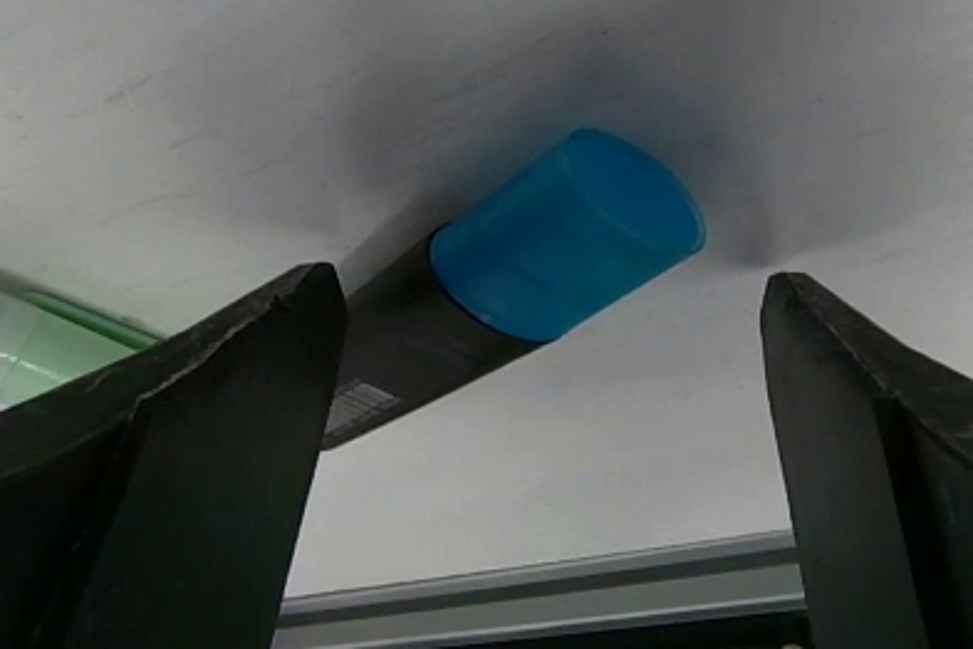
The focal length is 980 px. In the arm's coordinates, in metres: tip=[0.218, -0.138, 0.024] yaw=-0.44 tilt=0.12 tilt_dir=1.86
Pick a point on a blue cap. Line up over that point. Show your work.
Blue cap: at (565, 231)
Going straight down, the gripper lands at: (548, 291)
Error right in the picture ≈ 0.004 m
Error up in the picture ≈ 0.020 m
Picture right, in the arm's axes = (cos(yaw), sin(yaw)) = (cos(-0.44), sin(-0.44)) = (0.905, -0.426)
Picture up, in the arm's axes = (-sin(yaw), cos(yaw)) = (0.426, 0.905)
Move = error right · picture right + error up · picture up = 0.004 · (0.905, -0.426) + 0.020 · (0.426, 0.905) = (0.012, 0.016) m
Target = tip + move = (0.218, -0.138) + (0.012, 0.016) = (0.230, -0.122) m
Length of the move = √(0.012² + 0.016²) = 0.02000 m
Lined up before moving (within 0.02 m)? 0.02000 ≥ 0.02, so no
